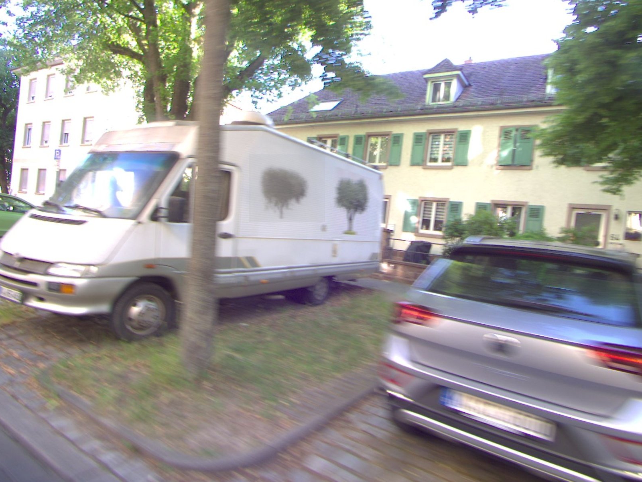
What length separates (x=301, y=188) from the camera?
7.29 metres

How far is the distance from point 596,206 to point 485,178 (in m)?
3.81

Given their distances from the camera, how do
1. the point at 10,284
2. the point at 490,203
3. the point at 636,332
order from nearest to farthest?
the point at 636,332
the point at 10,284
the point at 490,203

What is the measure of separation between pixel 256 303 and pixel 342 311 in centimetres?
151

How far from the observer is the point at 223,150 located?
3357 millimetres

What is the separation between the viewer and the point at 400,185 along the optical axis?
669 inches

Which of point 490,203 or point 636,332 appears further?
point 490,203

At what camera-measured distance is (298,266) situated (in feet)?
21.9

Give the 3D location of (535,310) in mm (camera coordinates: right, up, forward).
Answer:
(1193, -371, 2119)

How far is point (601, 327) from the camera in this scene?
77.1 inches

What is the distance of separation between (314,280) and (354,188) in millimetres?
2117

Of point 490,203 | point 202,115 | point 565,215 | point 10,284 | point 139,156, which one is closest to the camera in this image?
point 202,115

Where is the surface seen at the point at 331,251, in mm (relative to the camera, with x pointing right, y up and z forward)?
(199, -196, 7512)

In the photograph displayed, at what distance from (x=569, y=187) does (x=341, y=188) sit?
397 inches

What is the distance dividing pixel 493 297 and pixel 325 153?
5154 mm

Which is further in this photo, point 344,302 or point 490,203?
point 490,203

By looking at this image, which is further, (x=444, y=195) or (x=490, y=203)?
(x=444, y=195)

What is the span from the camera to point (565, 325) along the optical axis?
1.98 metres

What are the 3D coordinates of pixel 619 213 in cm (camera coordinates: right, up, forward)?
(976, 86, 1237)

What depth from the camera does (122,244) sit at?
4.25 metres

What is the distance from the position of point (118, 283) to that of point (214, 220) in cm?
166

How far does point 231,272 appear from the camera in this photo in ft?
17.7

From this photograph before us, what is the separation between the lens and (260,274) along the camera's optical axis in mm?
5833
